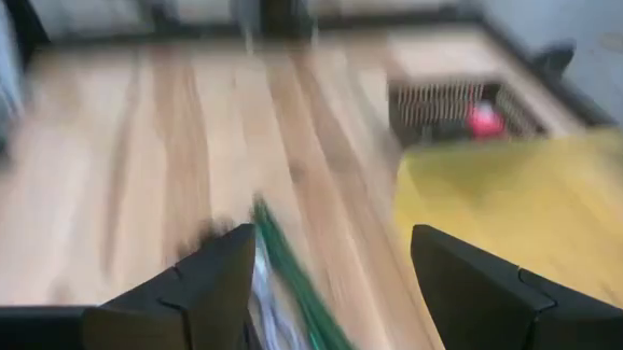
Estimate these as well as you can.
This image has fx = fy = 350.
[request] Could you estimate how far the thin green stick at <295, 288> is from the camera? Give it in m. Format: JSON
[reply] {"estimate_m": 0.29}
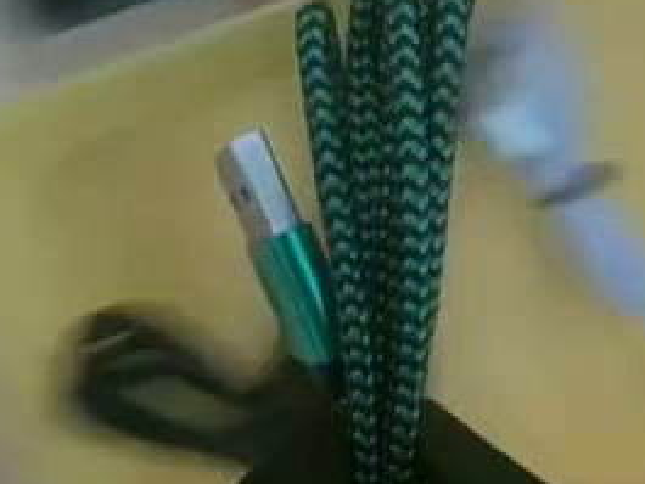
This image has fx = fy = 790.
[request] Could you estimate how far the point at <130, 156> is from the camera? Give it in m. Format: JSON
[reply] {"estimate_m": 0.23}
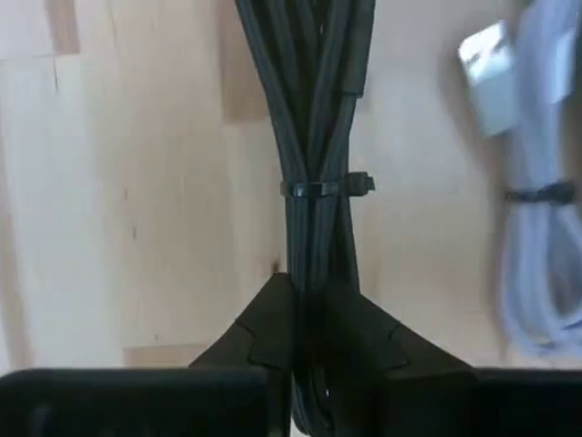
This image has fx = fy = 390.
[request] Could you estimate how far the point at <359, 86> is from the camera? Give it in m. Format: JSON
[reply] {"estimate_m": 0.11}
